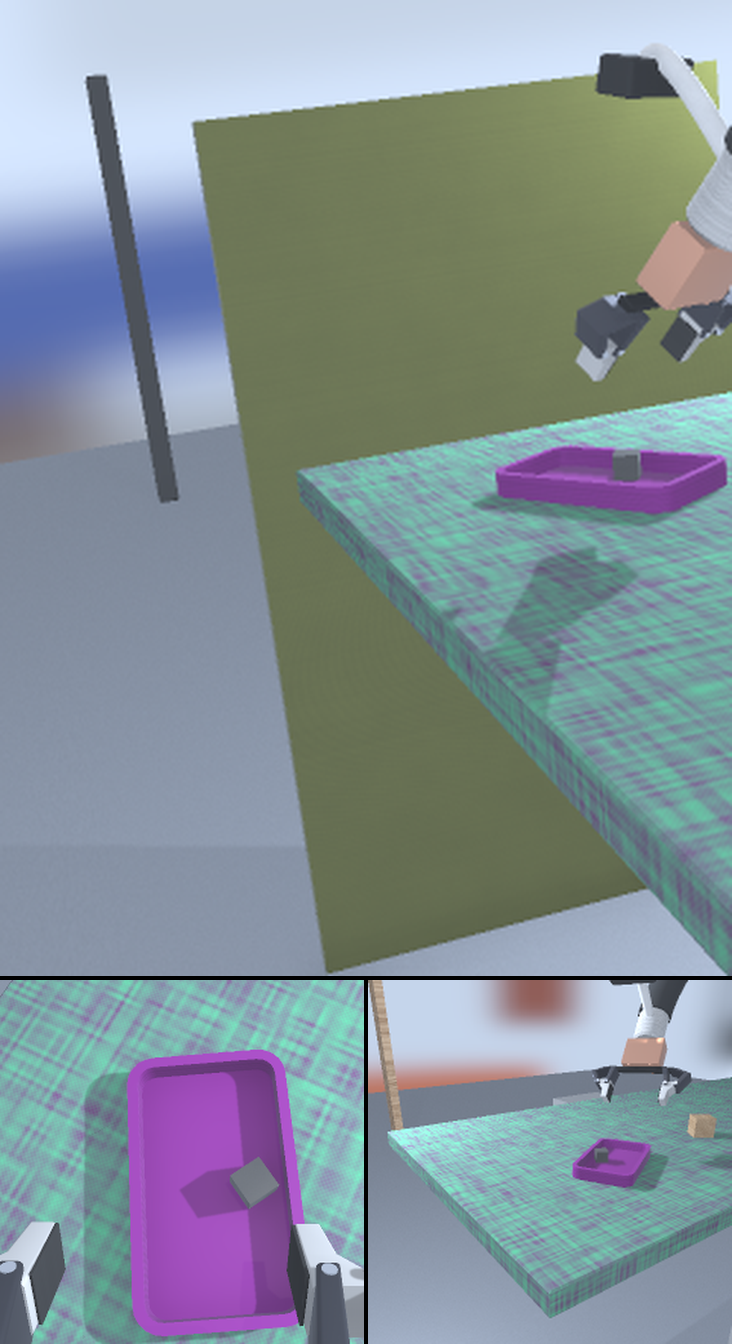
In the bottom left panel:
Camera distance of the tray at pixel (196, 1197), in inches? 10 inches
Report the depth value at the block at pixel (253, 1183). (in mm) 237 millimeters
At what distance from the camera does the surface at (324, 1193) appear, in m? 0.25 meters
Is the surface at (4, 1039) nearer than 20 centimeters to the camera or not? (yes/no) no
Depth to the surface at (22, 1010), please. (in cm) 30 centimeters
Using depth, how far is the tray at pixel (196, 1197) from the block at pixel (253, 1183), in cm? 4 centimeters
